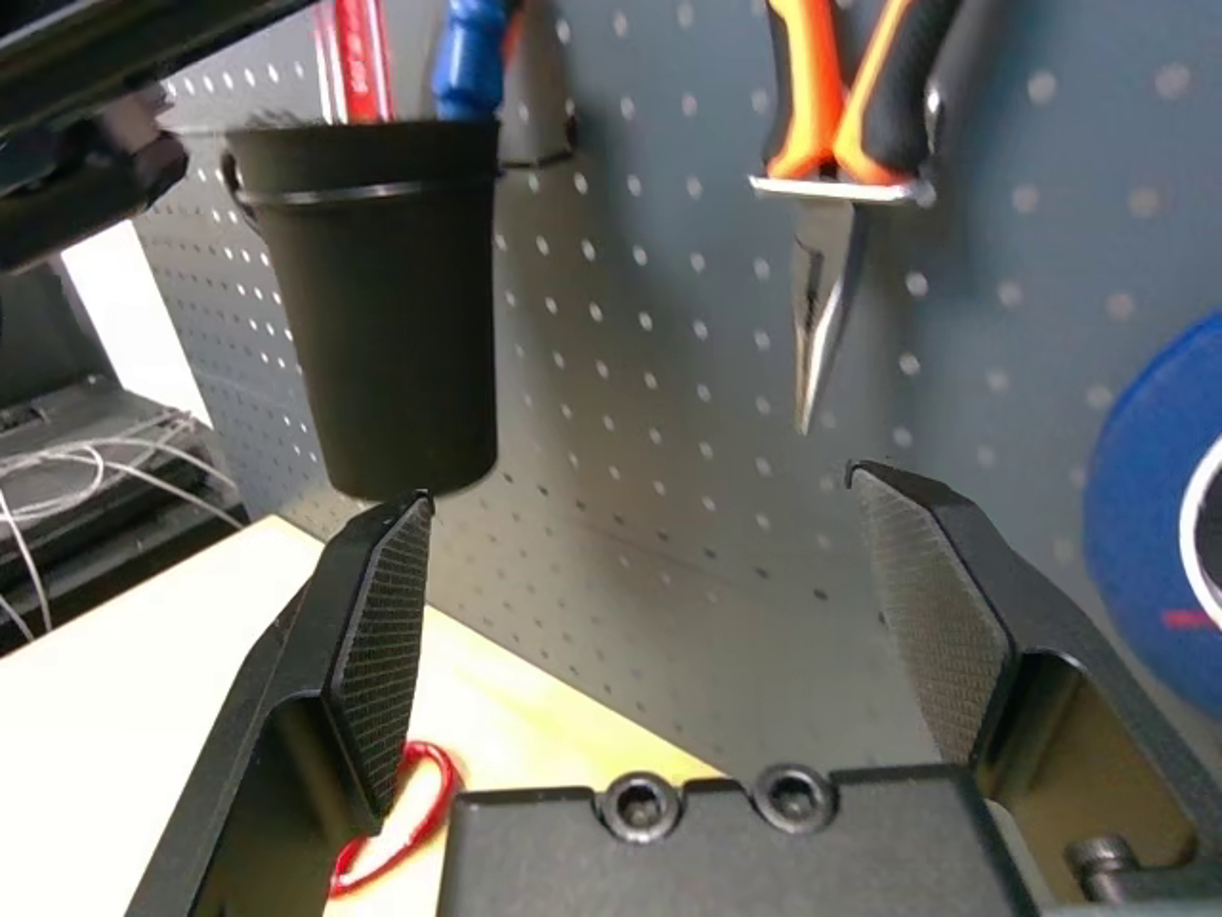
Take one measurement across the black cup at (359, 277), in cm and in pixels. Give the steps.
Real size ≈ 12.1 cm
Opposite edges: (359, 123), (359, 497)
Size in the image = 497 − 123 = 374 px
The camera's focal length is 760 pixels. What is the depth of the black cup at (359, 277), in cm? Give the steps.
Depth = focal length × real size / size in the image = 760 × 12.1 / 374 = 24.6 cm
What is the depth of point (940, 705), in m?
0.097
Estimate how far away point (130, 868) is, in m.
0.379
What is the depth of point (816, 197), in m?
0.209
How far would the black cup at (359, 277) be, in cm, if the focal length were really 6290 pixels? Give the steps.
Depth = focal length × real size / size in the image = 6290 × 12.1 / 374 = 203.5 cm
